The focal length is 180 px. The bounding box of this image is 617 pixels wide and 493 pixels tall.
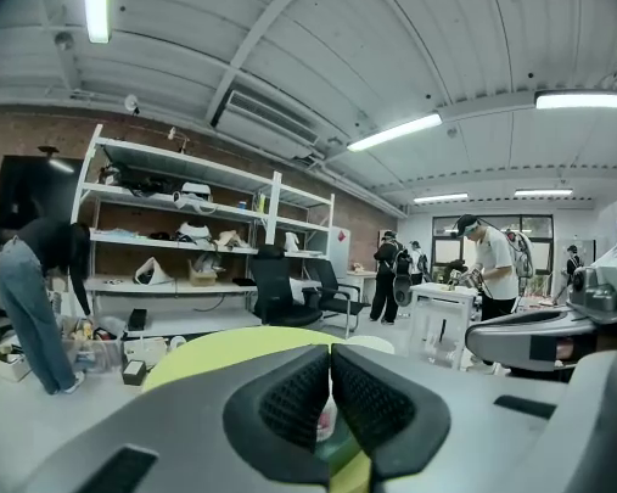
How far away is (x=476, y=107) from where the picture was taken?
131.2 cm

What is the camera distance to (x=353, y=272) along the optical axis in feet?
13.322

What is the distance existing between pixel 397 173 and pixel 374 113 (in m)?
2.026

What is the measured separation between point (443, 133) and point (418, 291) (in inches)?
95.61

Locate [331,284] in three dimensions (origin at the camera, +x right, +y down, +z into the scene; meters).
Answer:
(0.304, 0.504, 2.419)

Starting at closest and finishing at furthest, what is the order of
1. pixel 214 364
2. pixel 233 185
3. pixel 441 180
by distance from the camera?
pixel 214 364, pixel 233 185, pixel 441 180

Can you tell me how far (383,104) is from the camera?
1.902m

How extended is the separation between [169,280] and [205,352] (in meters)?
1.685

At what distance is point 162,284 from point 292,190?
1871mm

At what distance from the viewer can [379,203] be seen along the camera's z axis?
4.804m

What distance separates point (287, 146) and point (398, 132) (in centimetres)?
157.6

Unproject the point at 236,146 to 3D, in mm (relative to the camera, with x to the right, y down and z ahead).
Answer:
(-1098, -1500, 2570)

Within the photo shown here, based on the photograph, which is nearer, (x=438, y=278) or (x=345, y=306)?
(x=345, y=306)

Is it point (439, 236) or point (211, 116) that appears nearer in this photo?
point (211, 116)

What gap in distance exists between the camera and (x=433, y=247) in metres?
5.410

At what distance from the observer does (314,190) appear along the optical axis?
3.604m

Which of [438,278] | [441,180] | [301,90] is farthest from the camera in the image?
[438,278]

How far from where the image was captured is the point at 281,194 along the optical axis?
104.50 inches

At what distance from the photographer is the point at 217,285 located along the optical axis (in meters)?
1.917

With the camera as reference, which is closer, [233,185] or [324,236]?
[233,185]

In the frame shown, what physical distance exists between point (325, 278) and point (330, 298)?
34.3cm

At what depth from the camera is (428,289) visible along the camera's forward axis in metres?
1.604

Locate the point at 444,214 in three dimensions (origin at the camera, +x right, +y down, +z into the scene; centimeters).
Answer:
(438.9, -108.4, 506.5)
